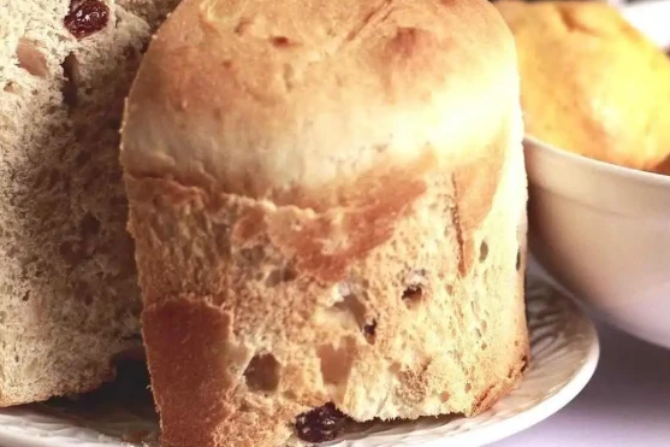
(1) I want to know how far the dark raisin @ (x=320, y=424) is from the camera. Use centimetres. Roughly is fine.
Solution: 35 centimetres
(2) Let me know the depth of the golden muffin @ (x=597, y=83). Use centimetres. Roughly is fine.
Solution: 44 centimetres
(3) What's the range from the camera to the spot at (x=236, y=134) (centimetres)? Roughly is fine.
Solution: 33 centimetres
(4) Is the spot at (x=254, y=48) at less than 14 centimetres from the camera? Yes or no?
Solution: no
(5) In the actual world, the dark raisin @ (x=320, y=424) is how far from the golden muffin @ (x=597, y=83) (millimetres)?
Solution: 157 millimetres
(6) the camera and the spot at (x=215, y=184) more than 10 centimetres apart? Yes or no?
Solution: yes
